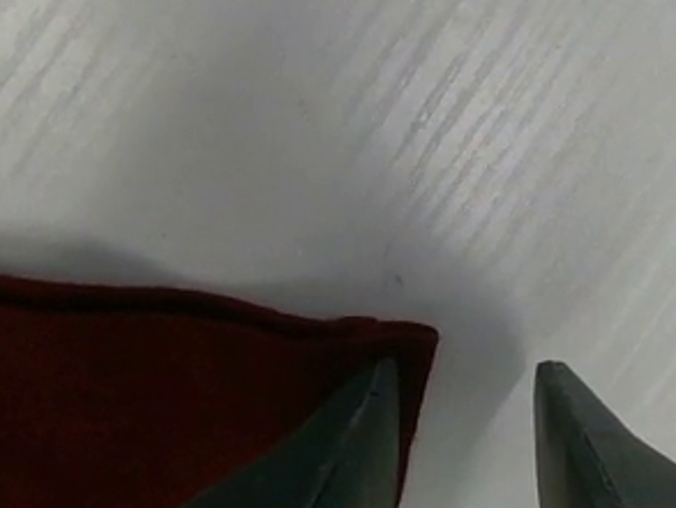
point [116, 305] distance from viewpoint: 14.4 cm
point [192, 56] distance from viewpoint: 13.6 cm
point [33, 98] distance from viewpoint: 13.5 cm
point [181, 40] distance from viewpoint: 13.5 cm
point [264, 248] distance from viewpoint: 14.5 cm
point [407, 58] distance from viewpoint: 14.0 cm
